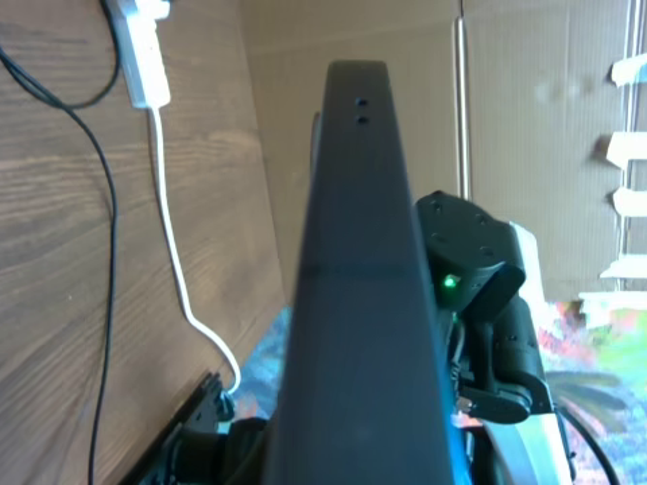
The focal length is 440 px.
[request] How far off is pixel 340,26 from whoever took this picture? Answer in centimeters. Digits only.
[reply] 89.6
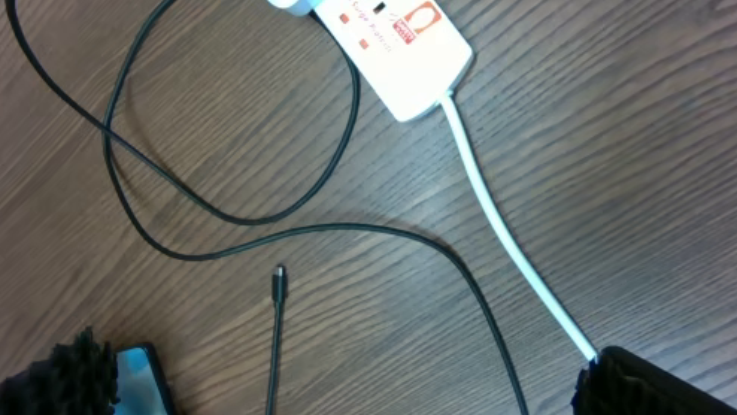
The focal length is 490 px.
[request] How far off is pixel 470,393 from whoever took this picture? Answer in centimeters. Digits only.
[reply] 35.4
